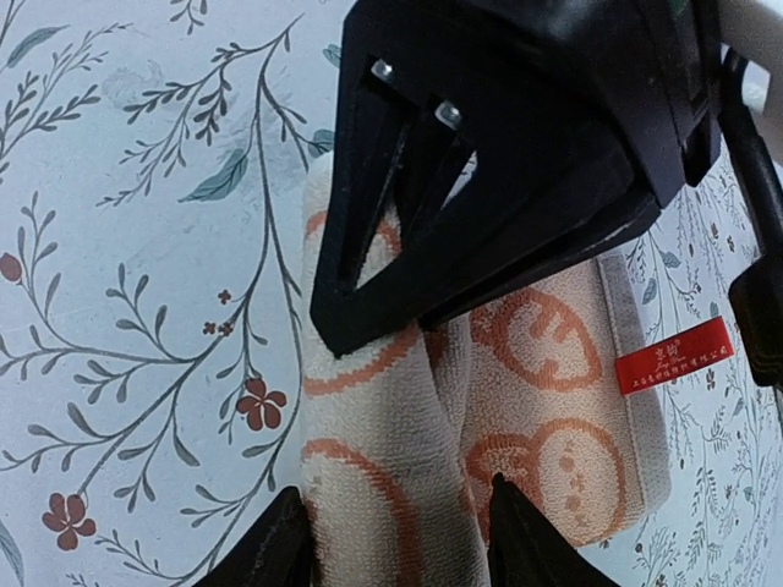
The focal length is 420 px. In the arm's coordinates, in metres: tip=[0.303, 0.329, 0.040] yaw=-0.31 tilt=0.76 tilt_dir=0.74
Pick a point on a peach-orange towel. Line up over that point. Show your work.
Peach-orange towel: pixel (417, 416)
Going straight down, the gripper lands at: (398, 503)
Offset right in the picture ~ 0.001 m
Offset up in the picture ~ 0.023 m
Picture right, in the arm's axes = (cos(yaw), sin(yaw)) = (cos(-0.31), sin(-0.31)) = (0.952, -0.305)
Picture up, in the arm's axes = (-sin(yaw), cos(yaw)) = (0.305, 0.952)
Move = offset right * picture right + offset up * picture up = 0.001 * (0.952, -0.305) + 0.023 * (0.305, 0.952) = (0.008, 0.022) m
Target = tip + move = (0.303, 0.329) + (0.008, 0.022) = (0.311, 0.351) m
Distance to move = sqrt(0.008**2 + 0.022**2) = 0.023 m
Lined up before the move (within 0.02 m)? 0.023 >= 0.02, so no
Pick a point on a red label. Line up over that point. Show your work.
Red label: pixel (702, 345)
Going straight down, the gripper lands at: (398, 503)
Offset right in the picture ~ 0.088 m
Offset up in the picture ~ 0.034 m
Picture right, in the arm's axes = (cos(yaw), sin(yaw)) = (cos(-0.31), sin(-0.31)) = (0.952, -0.305)
Picture up, in the arm's axes = (-sin(yaw), cos(yaw)) = (0.305, 0.952)
Move = offset right * picture right + offset up * picture up = 0.088 * (0.952, -0.305) + 0.034 * (0.305, 0.952) = (0.094, 0.006) m
Target = tip + move = (0.303, 0.329) + (0.094, 0.006) = (0.397, 0.335) m
Distance to move = sqrt(0.094**2 + 0.006**2) = 0.094 m
Lined up before the move (within 0.02 m)? 0.094 >= 0.02, so no
